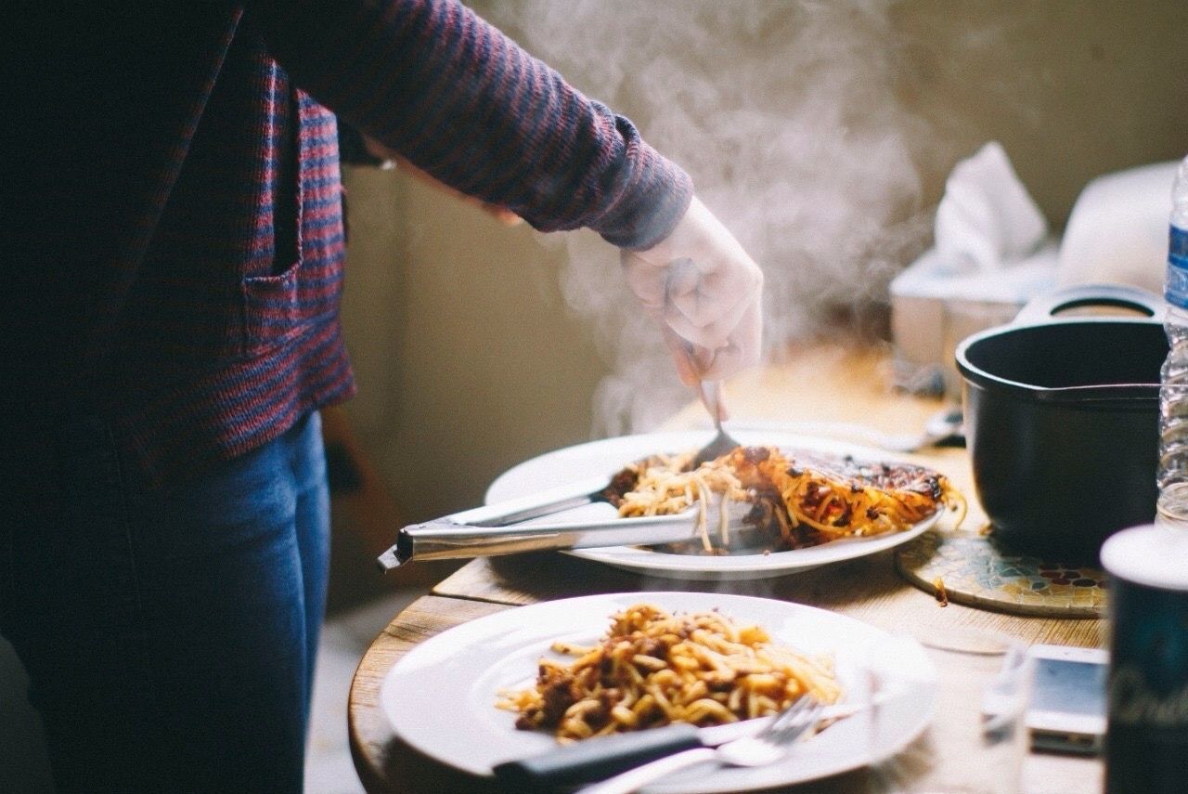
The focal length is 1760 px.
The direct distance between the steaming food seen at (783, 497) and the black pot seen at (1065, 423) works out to 16 cm.
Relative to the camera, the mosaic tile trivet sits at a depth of 94 cm.
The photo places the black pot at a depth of 91 cm.
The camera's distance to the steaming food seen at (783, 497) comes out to 98 cm.
